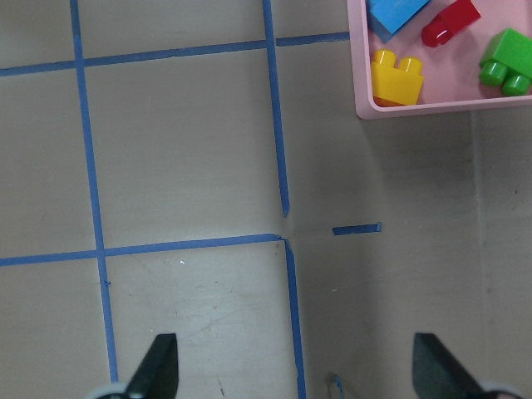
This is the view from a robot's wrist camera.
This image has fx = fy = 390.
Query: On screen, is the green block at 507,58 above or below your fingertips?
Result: Above.
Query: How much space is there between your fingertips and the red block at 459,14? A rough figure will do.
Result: About 433 mm.
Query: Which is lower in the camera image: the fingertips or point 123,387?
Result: Point 123,387.
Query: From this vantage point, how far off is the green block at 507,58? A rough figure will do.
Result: About 436 mm.
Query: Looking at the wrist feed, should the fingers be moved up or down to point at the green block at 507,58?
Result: Up.
